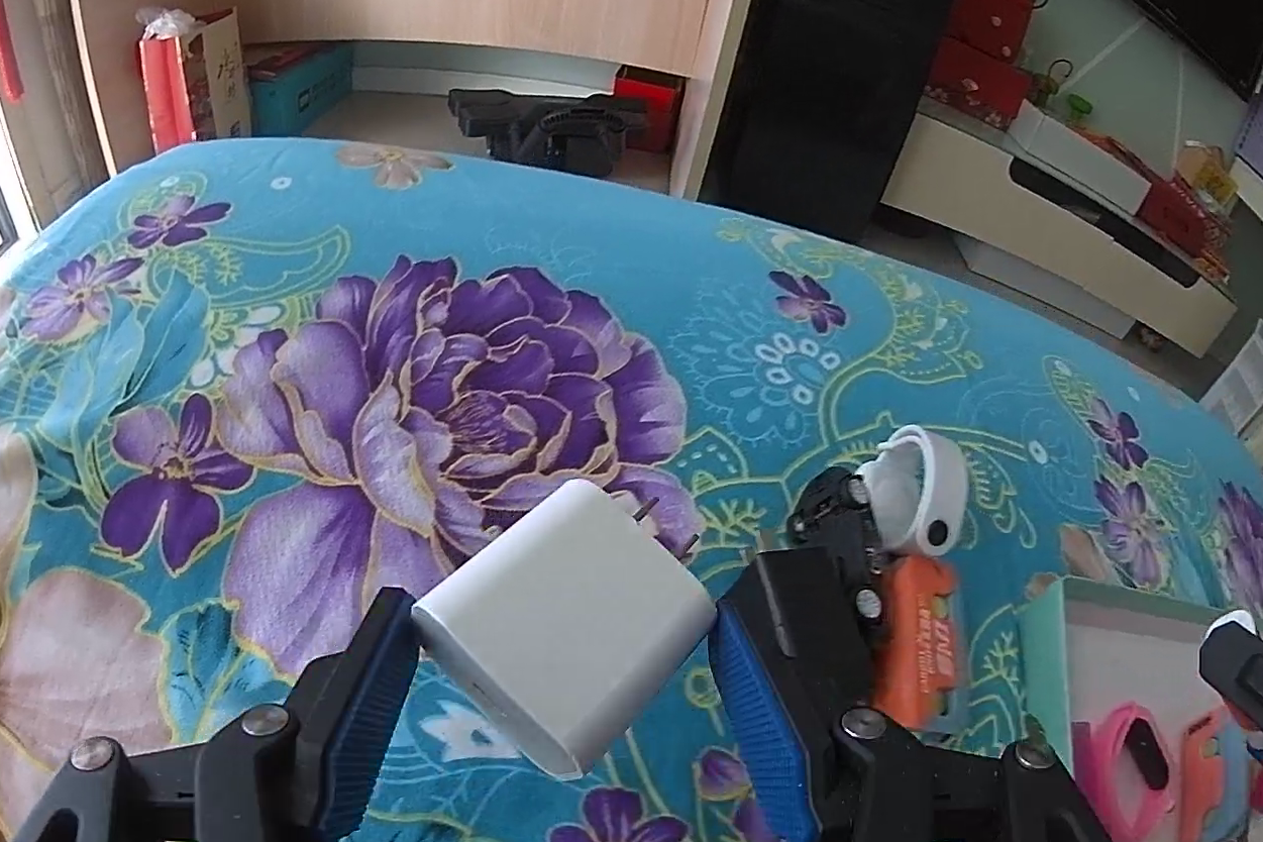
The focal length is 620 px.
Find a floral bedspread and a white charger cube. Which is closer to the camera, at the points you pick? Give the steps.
Floral bedspread: pixel (274, 379), depth ≈ 23.7 cm
White charger cube: pixel (565, 625), depth ≈ 10.2 cm
Compare the depths: 10.2 < 23.7
Answer: white charger cube
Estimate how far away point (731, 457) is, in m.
0.24
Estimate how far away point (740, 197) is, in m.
1.18
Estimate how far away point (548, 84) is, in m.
1.38
